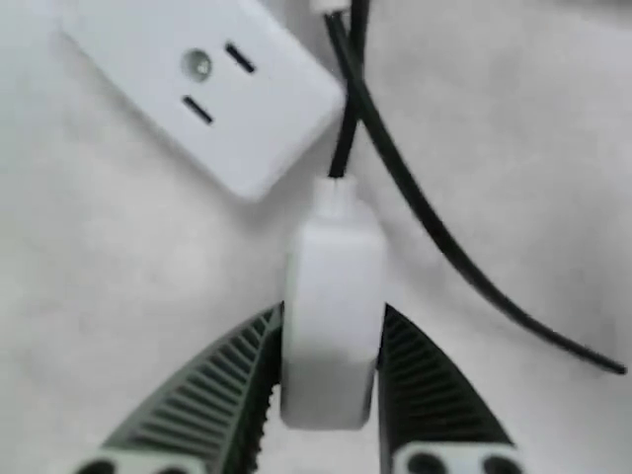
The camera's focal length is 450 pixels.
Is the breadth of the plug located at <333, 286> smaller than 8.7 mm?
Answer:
no
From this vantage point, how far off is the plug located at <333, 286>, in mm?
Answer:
92 mm
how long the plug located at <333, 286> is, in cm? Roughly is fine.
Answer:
6 cm
